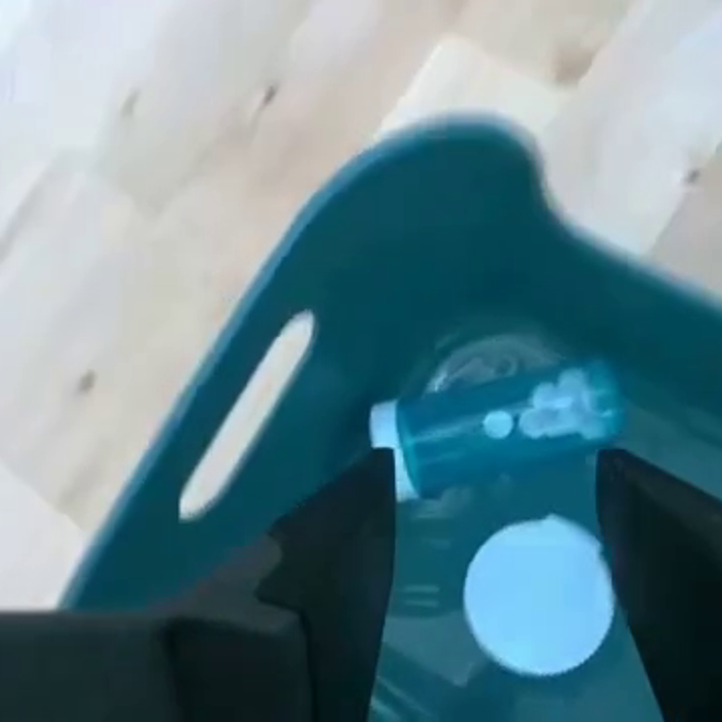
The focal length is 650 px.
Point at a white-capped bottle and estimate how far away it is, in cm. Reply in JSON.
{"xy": [540, 594], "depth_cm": 11.6}
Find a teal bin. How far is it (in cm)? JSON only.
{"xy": [394, 211], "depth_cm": 12.8}
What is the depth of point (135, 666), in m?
0.035
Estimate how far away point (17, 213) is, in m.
0.219
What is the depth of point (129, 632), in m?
0.035
